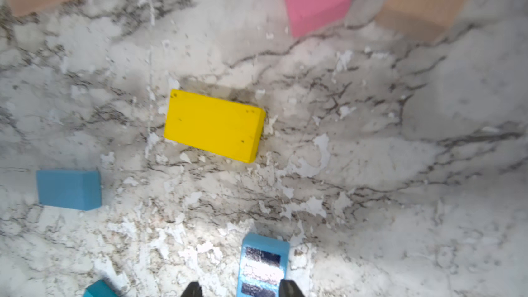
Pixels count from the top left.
**Is the pink block at [314, 7] the wrong answer to 'which is more to the left in this image, the pink block at [314, 7] or the yellow block at [216, 125]?'
A) no
B) yes**
B)

**Of the yellow block at [216, 125] and the pink block at [314, 7], how many sit further left in the photo than the pink block at [314, 7]: one or none?
A) none
B) one**
B)

